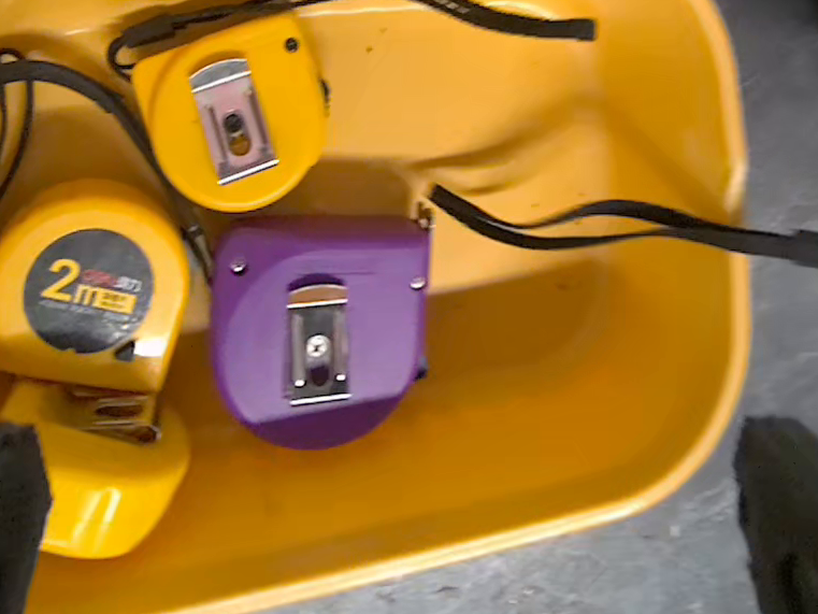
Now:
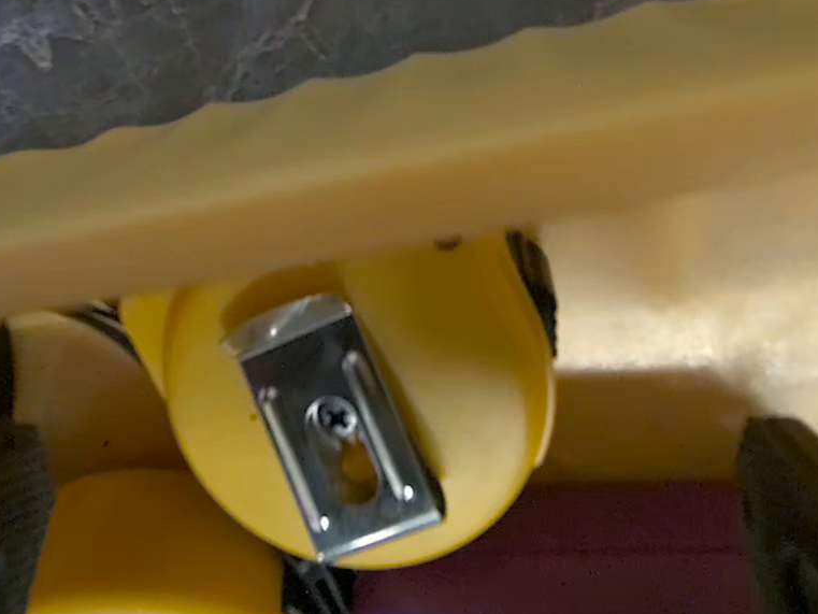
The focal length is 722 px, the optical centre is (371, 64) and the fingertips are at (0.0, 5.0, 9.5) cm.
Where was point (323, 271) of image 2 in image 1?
[239, 54]
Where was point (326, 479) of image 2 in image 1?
[226, 146]
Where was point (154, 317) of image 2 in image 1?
[153, 72]
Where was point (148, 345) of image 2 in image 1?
[145, 89]
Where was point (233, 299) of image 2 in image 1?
[197, 61]
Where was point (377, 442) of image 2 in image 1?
[252, 129]
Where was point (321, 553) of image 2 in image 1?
[217, 186]
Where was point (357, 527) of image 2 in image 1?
[239, 167]
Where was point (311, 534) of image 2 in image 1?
[213, 175]
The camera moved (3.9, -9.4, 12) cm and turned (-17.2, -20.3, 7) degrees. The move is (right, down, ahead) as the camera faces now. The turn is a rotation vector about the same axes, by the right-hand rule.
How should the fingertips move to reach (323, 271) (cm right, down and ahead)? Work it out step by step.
In image 1: (239, 54)
Lens distortion: small
Without the rotation = (239, 54) rotated by (17.2, 20.3, -7) degrees = (484, -171)
Shift in y = -171 - 271 = -442 px
Pixels from centre = -171 - 64 = -235 px
Depth = (focal length × move down - pixels from centre × move ahead) / shift = (722 × (-9.4) - (-235) × 12) / (-442) = (-6786.8 - (-2820)) / (-442) = -3966.8 / (-442) = 9.0 cm
Right of the camera ≈ -0.6 cm
Down from the camera ≈ 2.4 cm
Offset = (right, down, depth) - fingertips = (-0.6, 2.4, 9.0) - (0.0, 5.0, 9.5) = (-0.6, -2.6, -0.5) cm
Is that point where the fingertips would close? no
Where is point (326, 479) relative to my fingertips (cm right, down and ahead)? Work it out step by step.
In image 1: (226, 146)
Lens distortion: small
Without the rotation = (226, 146) rotated by (17.2, 20.3, -7) degrees = (483, -73)
Shift in y = -73 - 479 = -552 px
Pixels from centre = -73 - 64 = -137 px
Depth = (focal length × move down - pixels from centre × move ahead) / shift = (722 × (-9.4) - (-137) × 12) / (-552) = (-6786.8 - (-1644)) / (-552) = -5142.8 / (-552) = 9.3 cm
Right of the camera ≈ -0.6 cm
Down from the camera ≈ 5.0 cm
Offset = (right, down, depth) - fingertips = (-0.6, 5.0, 9.3) - (0.0, 5.0, 9.5) = (-0.6, 0.0, -0.2) cm
Is that point where the fingertips would close? yes
